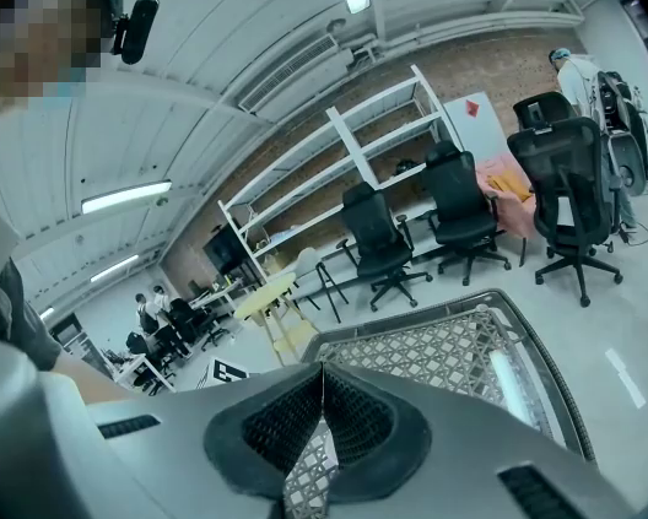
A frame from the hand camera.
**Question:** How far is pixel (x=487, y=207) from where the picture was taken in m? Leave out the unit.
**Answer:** 1.3

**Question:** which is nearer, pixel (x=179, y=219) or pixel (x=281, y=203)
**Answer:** pixel (x=281, y=203)

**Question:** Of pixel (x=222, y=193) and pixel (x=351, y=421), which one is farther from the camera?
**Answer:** pixel (x=222, y=193)

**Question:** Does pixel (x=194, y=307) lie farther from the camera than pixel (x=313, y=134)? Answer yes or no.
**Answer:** yes

